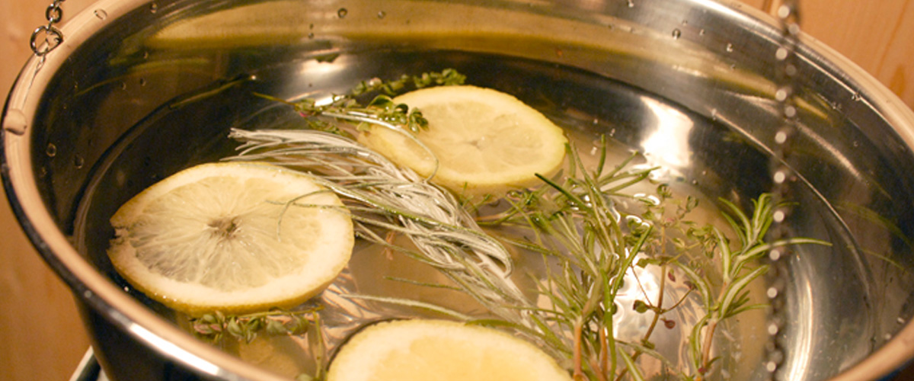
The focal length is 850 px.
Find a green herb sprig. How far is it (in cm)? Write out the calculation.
Location: (251, 324)
Edges: (193, 328), (312, 318)
Apparent size = √((312 − 193)² + (328 − 318)²) = 119 px
Physical size ≈ 3.0 cm
Depth = focal length × physical size / apparent size = 850 × 3.0 / 119 = 21.4 cm
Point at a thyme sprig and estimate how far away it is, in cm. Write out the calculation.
Location: (373, 107)
Edges: (257, 94), (462, 83)
Apparent size = √((462 − 257)² + (94 − 83)²) = 205 px
Physical size ≈ 7.1 cm
Depth = focal length × physical size / apparent size = 850 × 7.1 / 205 = 29.4 cm
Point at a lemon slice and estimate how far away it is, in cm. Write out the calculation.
Location: (232, 238)
Edges: (111, 243), (353, 235)
Apparent size = √((353 − 111)² + (243 − 235)²) = 242 px
Physical size ≈ 6.4 cm
Depth = focal length × physical size / apparent size = 850 × 6.4 / 242 = 22.5 cm
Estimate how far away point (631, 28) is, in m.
0.309
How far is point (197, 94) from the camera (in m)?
0.293
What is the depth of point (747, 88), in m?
0.297
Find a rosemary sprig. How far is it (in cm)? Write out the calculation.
Location: (398, 209)
Edges: (234, 129), (527, 302)
Apparent size = √((527 − 234)² + (302 − 129)²) = 340 px
Physical size ≈ 9.9 cm
Depth = focal length × physical size / apparent size = 850 × 9.9 / 340 = 24.8 cm
